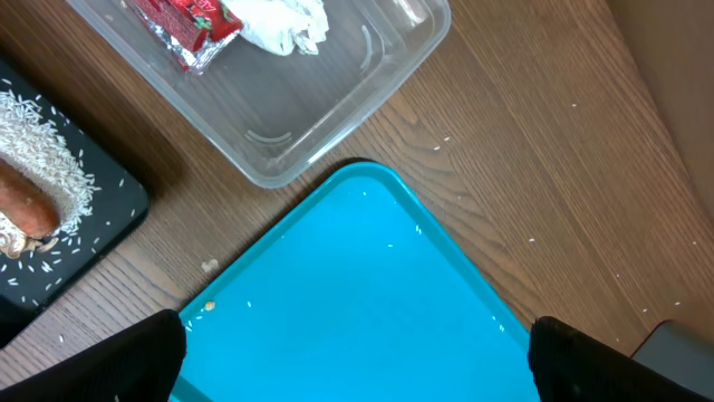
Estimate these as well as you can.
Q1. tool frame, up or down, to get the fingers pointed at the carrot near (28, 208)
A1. Down.

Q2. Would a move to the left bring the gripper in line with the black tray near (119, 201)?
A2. Yes.

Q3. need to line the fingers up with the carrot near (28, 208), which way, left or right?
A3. Left.

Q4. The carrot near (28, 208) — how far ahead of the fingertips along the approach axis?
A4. 0.175 m.

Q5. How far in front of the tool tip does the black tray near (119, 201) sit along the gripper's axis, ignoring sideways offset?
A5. 0.197 m.

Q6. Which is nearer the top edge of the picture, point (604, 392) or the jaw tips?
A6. The jaw tips.

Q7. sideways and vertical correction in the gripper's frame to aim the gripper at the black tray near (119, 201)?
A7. Left 0.198 m, then down 0.058 m.

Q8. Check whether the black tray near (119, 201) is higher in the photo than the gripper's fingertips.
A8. Yes.

